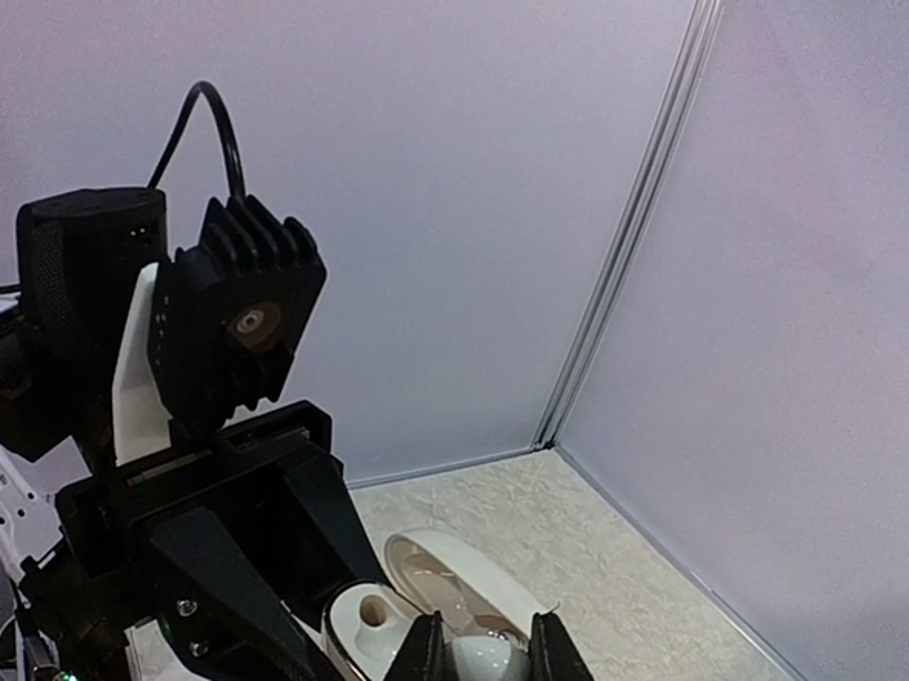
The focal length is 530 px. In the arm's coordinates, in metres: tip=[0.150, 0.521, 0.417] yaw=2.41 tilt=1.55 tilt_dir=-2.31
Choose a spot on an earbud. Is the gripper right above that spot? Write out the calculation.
Earbud: pixel (488, 669)
Going straight down, the gripper lands at: (485, 637)
Gap right in the image ~ 0.000 m
Gap up in the image ~ -0.009 m
Image right, in the arm's axes = (cos(yaw), sin(yaw)) = (cos(2.41), sin(2.41)) = (-0.744, 0.668)
Image up, in the arm's axes = (-sin(yaw), cos(yaw)) = (-0.668, -0.744)
Move = gap right * image right + gap up * image up = 0.000 * (-0.744, 0.668) + (-0.009) * (-0.668, -0.744) = (0.006, 0.007) m
Goal = tip + move = (0.150, 0.521) + (0.006, 0.007) = (0.156, 0.528) m
Distance to move = sqrt(0.006**2 + 0.007**2) = 0.009 m
Lined up (within 0.02 m)? 0.009 < 0.02, so yes
